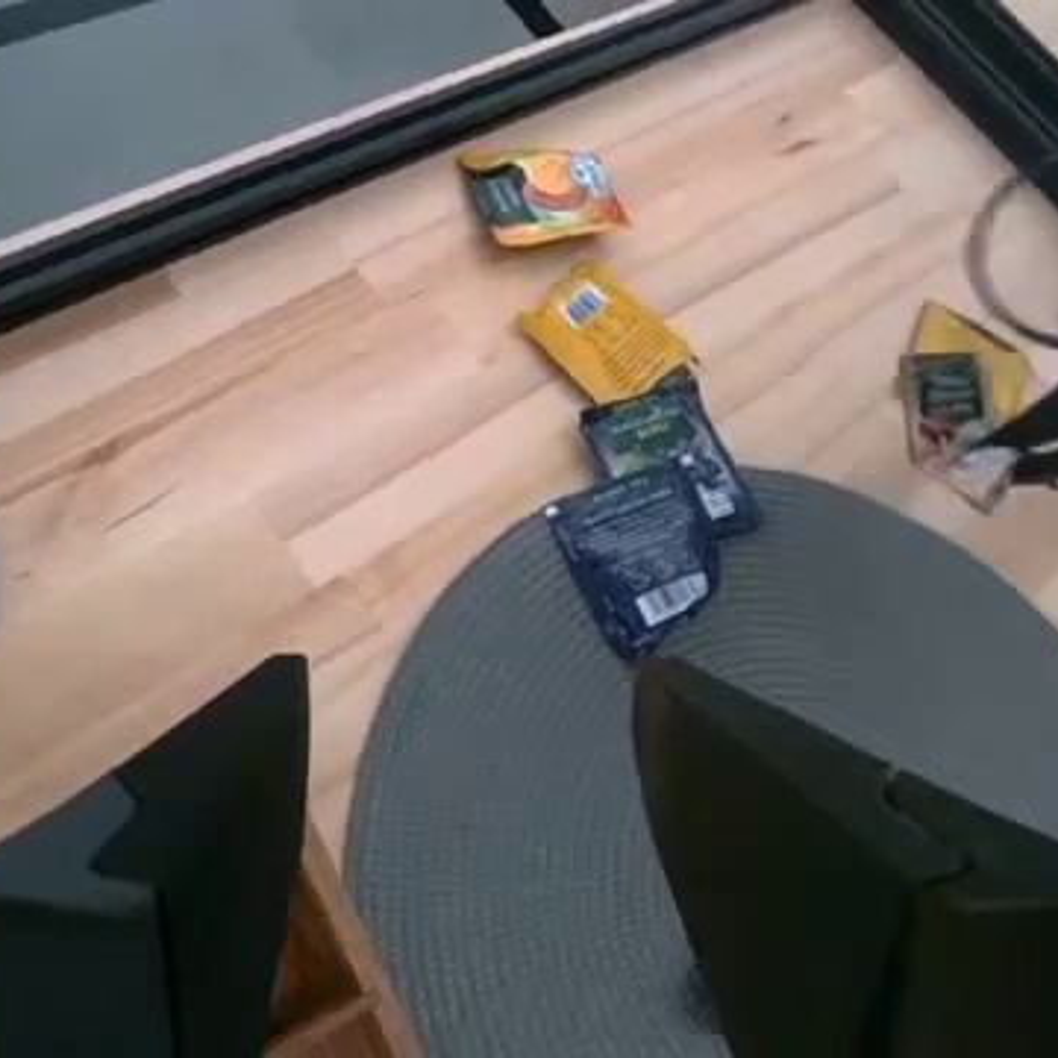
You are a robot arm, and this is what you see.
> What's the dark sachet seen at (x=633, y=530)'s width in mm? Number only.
60
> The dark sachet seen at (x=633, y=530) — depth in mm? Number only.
393
